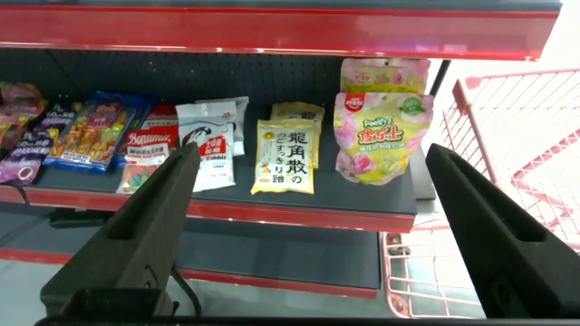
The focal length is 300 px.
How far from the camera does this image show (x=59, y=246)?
101.9 cm

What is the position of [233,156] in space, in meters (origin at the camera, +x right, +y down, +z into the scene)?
(-0.126, -0.015, 0.683)

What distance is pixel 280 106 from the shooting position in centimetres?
76.1

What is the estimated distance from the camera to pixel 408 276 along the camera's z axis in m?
0.958

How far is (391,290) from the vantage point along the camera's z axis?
86.7cm

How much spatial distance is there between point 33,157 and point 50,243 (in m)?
0.484

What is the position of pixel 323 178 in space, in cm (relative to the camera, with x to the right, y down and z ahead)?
(7.5, 3.5, 64.9)

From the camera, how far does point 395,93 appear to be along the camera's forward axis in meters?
0.524

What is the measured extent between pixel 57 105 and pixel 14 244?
0.584 metres

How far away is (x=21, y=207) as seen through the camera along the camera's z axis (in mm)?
1109

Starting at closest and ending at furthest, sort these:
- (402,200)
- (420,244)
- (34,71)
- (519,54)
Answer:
(519,54), (402,200), (34,71), (420,244)

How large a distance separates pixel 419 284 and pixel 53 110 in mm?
1190

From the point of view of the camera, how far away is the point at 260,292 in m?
0.980

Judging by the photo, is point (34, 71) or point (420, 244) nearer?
point (34, 71)

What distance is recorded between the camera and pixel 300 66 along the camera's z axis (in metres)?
0.680

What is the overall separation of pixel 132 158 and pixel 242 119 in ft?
0.870

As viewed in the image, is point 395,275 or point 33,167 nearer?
point 33,167
